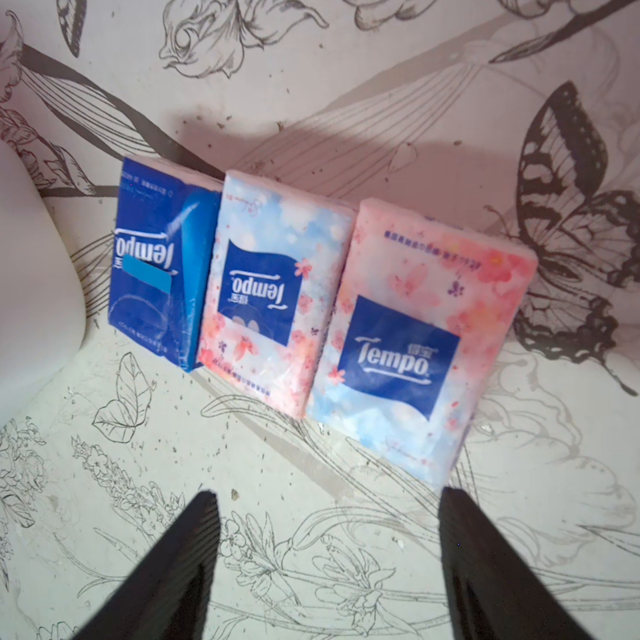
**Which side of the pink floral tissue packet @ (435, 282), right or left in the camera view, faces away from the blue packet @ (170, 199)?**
Right

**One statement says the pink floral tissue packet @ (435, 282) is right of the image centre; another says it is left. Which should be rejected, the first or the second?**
The second

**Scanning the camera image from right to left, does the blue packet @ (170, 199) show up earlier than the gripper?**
No

